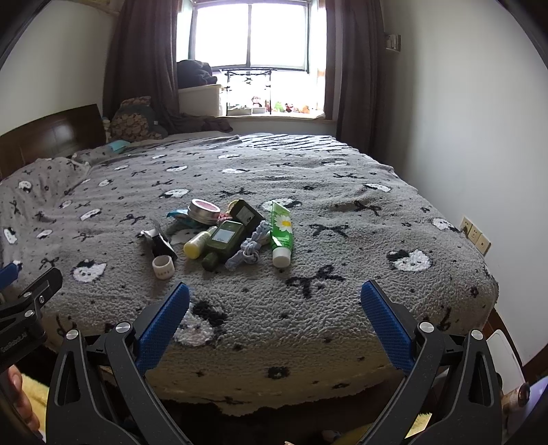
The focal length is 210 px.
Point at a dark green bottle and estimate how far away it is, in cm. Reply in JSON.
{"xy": [223, 243], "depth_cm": 33.7}
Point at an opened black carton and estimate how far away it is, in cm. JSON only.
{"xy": [158, 240], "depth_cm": 32.1}
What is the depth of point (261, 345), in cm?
22.4
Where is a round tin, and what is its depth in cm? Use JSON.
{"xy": [204, 211], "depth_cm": 39.2}
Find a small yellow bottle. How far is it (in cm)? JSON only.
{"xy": [199, 242], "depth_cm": 33.8}
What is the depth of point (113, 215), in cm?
47.7
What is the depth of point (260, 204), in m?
0.506
